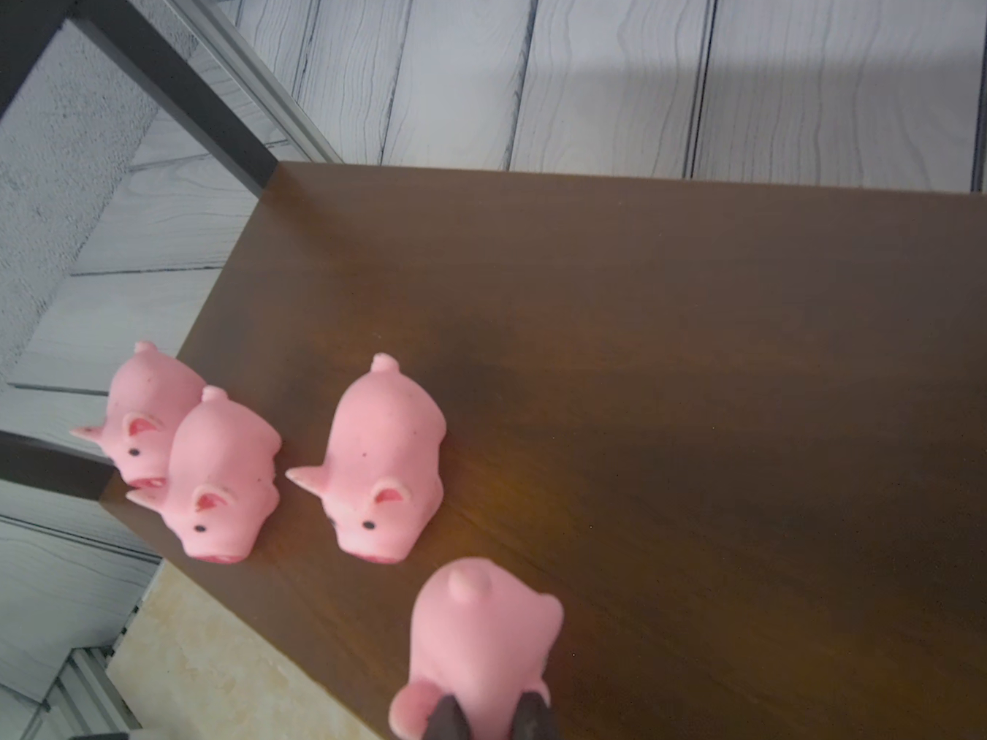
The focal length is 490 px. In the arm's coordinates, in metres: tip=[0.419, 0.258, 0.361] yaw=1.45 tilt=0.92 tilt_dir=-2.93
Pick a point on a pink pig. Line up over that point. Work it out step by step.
Pink pig: at (216, 501)
Going straight down, the gripper lands at: (518, 699)
Error right in the image ≈ -0.093 m
Error up in the image ≈ 0.043 m
Image right, in the arm's axes = (cos(yaw), sin(yaw)) = (cos(1.45), sin(1.45)) = (0.121, 0.993)
Image up, in the arm's axes = (-sin(yaw), cos(yaw)) = (-0.993, 0.121)
Move = error right × image right + error up × image up = -0.093 × (0.121, 0.993) + 0.043 × (-0.993, 0.121) = (-0.054, -0.087) m
Goal = tip + move = (0.419, 0.258) + (-0.054, -0.087) = (0.365, 0.171) m
Length of the move = √((-0.054)² + (-0.087)²) = 0.102 m
Lined up before the move (within 0.02 m)? 0.102 ≥ 0.02, so no
